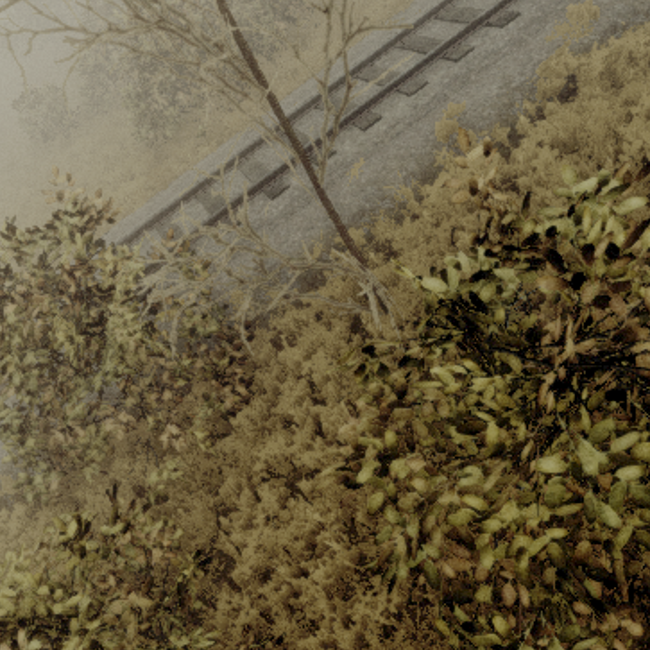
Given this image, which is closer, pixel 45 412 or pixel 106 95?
pixel 45 412

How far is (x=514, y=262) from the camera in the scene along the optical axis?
144 inches

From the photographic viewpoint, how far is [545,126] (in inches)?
340

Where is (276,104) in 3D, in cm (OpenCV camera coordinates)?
(-52, -228, 582)

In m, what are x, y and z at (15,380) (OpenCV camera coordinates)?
(-3.48, 0.62, 6.10)

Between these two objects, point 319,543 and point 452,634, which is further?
point 319,543

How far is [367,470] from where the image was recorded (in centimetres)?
382

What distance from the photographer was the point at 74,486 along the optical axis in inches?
316

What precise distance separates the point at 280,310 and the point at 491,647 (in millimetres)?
5926

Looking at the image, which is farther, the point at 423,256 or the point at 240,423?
the point at 423,256

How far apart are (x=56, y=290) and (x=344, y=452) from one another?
457 cm

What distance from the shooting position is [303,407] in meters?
7.40

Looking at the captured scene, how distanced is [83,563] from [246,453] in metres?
2.76

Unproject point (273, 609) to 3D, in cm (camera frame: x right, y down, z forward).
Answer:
(-54, 280, 574)

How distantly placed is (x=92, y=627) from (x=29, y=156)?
807 inches

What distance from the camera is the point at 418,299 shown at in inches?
295

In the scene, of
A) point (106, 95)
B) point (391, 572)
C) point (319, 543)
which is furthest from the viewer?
point (106, 95)

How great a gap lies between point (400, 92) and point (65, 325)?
744 centimetres

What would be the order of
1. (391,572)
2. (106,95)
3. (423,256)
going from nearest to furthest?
(391,572)
(423,256)
(106,95)

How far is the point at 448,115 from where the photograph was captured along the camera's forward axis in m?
9.65

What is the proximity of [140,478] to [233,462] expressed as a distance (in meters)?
1.61

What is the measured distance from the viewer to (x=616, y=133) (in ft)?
27.1

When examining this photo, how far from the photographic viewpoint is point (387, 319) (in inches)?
305
